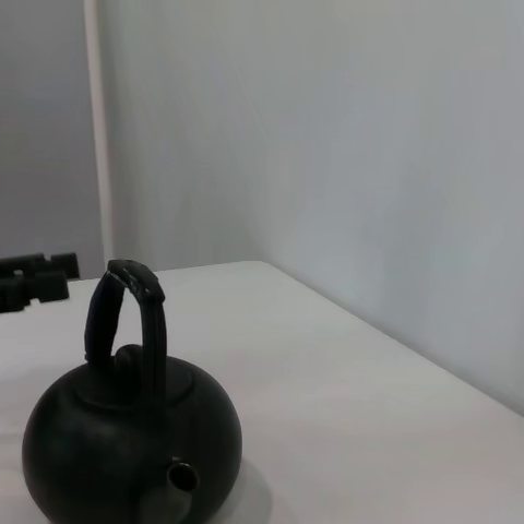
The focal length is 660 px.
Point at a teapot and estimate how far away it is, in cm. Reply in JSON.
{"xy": [133, 437], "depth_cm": 34.7}
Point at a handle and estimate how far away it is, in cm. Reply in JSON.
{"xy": [154, 333], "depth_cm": 34.4}
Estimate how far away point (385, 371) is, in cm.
56.9
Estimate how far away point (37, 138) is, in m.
1.30
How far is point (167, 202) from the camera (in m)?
1.12
